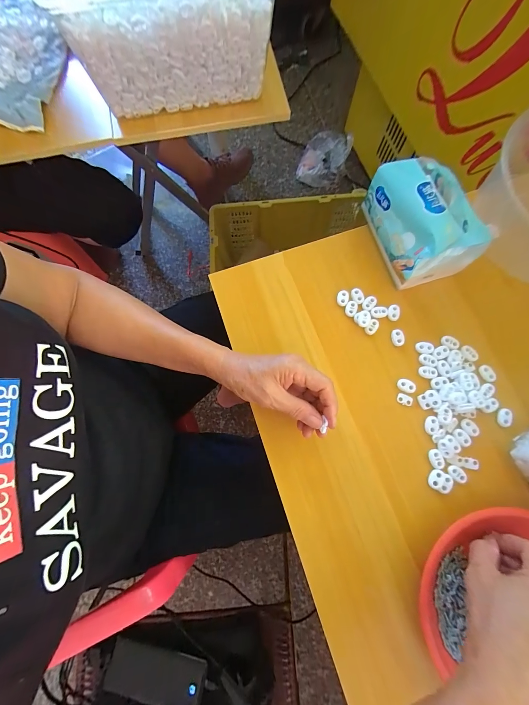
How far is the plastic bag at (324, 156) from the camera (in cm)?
101.6
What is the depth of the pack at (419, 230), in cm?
34.7
